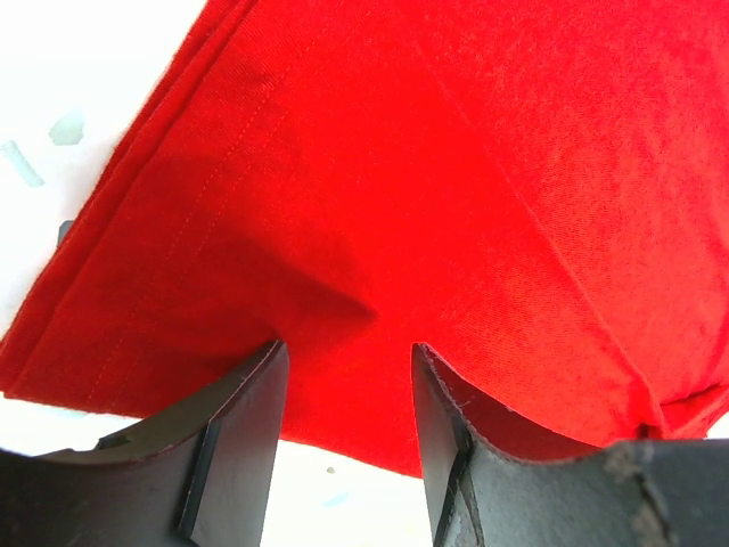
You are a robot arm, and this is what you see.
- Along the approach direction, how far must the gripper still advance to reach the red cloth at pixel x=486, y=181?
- 0.057 m or so.
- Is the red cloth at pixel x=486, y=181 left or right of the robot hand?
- Right for the red cloth at pixel x=486, y=181.
